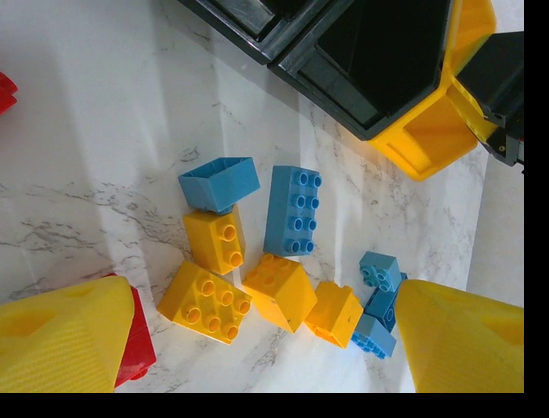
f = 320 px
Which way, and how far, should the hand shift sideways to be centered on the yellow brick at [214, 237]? Left: 0.027 meters.
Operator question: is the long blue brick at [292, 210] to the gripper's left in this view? Nope.
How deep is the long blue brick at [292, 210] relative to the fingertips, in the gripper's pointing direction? 0.124 meters.
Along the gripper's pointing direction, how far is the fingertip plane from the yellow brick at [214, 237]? 0.069 meters.
